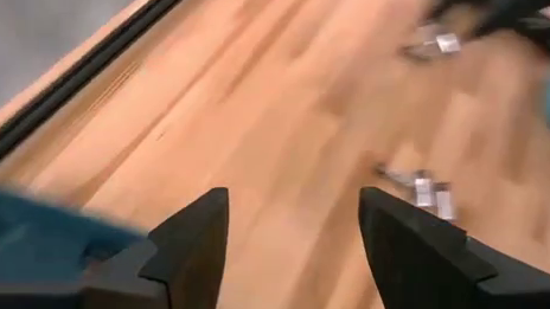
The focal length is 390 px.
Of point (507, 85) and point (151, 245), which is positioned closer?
point (151, 245)

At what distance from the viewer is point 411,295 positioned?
8.0 centimetres

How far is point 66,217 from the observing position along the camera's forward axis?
33.1cm

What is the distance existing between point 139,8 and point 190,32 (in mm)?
70

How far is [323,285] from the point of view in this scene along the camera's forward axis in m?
0.416

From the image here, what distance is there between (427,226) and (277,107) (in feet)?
1.383

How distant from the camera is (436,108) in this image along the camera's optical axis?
56.3 centimetres

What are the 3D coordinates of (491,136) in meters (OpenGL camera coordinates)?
(0.316, 0.026, -0.565)

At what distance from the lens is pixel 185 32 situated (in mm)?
505

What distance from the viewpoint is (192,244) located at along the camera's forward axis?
0.070 meters

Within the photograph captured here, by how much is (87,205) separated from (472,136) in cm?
51.0

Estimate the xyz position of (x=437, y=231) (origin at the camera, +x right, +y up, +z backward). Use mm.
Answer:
(33, -15, -78)

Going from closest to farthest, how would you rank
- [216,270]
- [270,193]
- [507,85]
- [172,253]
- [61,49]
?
1. [172,253]
2. [216,270]
3. [270,193]
4. [507,85]
5. [61,49]

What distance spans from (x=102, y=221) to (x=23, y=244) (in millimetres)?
90

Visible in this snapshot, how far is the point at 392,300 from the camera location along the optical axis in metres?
0.089

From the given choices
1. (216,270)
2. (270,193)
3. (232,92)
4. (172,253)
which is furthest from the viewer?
(232,92)

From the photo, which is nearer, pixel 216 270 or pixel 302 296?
pixel 216 270

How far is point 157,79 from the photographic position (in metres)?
0.466

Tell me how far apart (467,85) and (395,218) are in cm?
59.4

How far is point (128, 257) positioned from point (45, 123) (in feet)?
1.363

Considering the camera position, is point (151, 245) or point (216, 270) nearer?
point (151, 245)

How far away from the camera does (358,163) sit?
19.32 inches

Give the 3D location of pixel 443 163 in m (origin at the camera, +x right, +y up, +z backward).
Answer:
(0.228, -0.012, -0.524)
